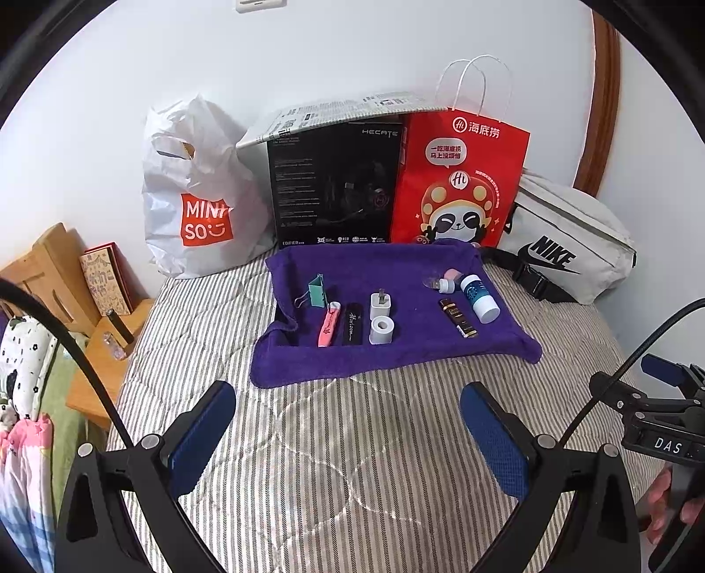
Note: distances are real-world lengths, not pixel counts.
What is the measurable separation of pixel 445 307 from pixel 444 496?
0.856 ft

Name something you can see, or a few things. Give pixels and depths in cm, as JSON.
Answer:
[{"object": "tape roll", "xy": [381, 331], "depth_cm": 32.7}, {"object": "flat case", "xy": [353, 324], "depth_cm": 35.5}, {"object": "towel", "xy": [397, 353], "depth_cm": 30.9}, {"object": "bottle", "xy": [479, 298], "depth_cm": 37.1}, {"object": "charger plug", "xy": [380, 304], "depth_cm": 35.9}, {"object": "nail clipper", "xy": [328, 325], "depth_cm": 35.3}]

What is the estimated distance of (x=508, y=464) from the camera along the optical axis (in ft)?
0.213

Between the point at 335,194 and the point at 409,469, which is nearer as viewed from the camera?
the point at 409,469

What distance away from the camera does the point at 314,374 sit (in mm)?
310

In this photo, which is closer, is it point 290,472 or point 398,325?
point 290,472

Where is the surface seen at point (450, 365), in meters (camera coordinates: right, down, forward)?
(0.134, 0.078, 0.333)

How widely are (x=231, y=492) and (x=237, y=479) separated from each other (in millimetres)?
17

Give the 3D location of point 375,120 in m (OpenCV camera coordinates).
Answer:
(0.041, -0.278, 0.337)

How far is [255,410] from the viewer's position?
11.17 inches

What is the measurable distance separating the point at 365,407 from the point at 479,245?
39.3 cm

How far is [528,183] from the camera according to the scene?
0.388 metres

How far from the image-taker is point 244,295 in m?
0.414

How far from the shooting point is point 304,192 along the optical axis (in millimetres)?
413

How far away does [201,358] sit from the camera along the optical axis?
32.8 cm

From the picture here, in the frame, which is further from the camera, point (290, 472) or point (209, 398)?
point (290, 472)

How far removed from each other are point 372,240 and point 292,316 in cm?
23.3

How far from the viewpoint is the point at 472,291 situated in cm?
38.5
